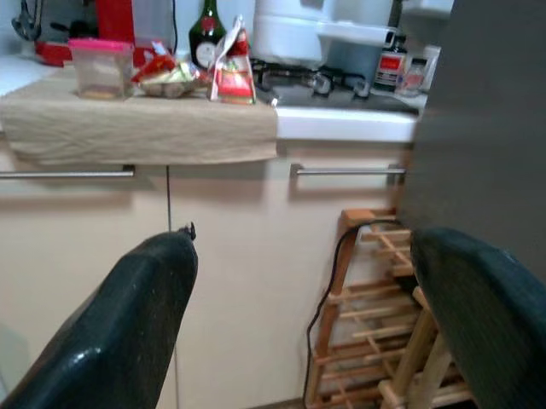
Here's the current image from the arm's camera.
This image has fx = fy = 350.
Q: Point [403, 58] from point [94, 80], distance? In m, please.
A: 0.698 metres
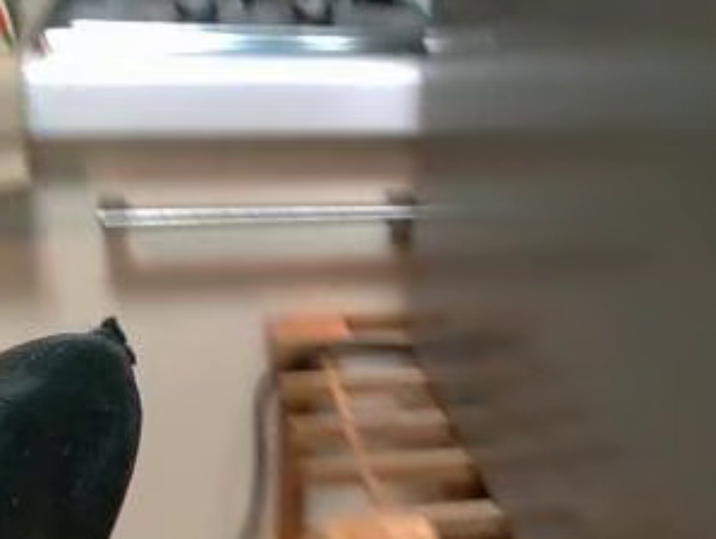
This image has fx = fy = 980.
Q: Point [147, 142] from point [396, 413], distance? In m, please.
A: 0.218 metres
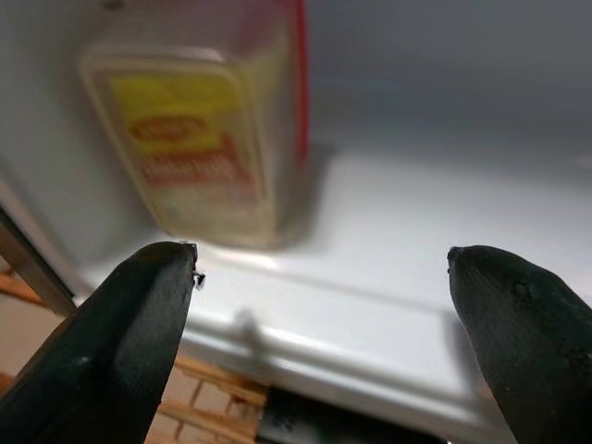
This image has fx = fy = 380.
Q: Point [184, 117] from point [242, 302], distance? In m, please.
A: 0.070 metres
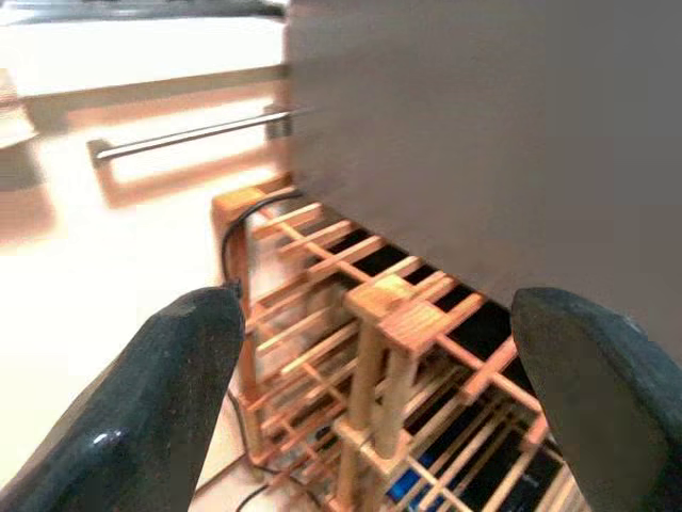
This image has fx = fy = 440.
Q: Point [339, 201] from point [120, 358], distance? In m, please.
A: 0.405 metres
